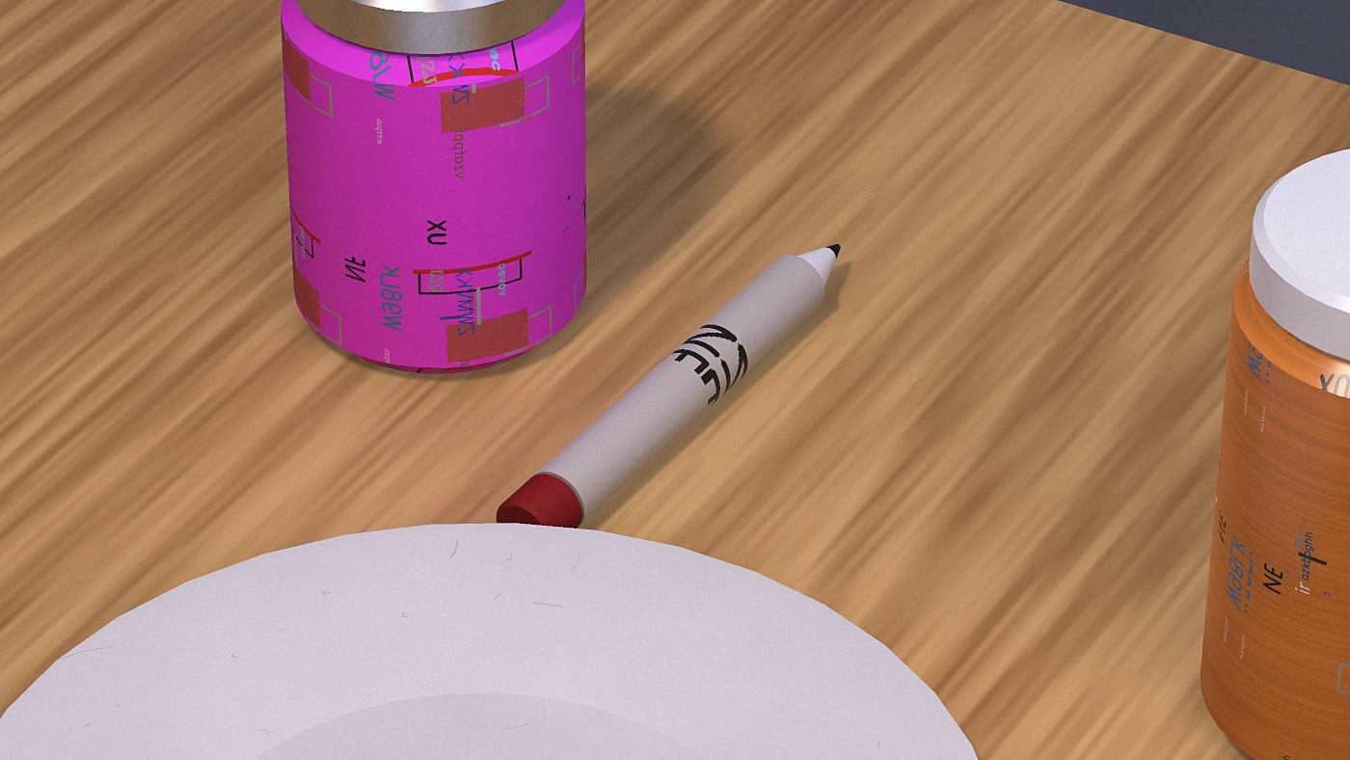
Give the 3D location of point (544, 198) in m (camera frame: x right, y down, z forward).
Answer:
(-0.030, -0.042, 1.143)

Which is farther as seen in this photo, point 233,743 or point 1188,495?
point 1188,495

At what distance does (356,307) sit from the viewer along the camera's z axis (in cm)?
115.3

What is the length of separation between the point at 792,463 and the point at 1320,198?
18.0 cm

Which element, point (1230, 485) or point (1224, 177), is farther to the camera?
point (1224, 177)

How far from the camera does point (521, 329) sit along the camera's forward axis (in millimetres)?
1158

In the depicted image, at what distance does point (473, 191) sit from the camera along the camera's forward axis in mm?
1130

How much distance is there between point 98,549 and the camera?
110.9 cm

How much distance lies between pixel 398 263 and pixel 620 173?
11.1 cm

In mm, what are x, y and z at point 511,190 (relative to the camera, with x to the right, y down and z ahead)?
(-38, -43, 1134)

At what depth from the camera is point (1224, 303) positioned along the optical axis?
1.191m

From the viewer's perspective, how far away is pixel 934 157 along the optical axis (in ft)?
4.077

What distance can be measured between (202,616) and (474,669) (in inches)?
2.36

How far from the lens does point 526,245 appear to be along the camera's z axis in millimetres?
1146

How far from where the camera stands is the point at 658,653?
1.063 m

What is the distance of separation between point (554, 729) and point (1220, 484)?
0.494ft

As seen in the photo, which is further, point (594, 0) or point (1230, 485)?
point (594, 0)
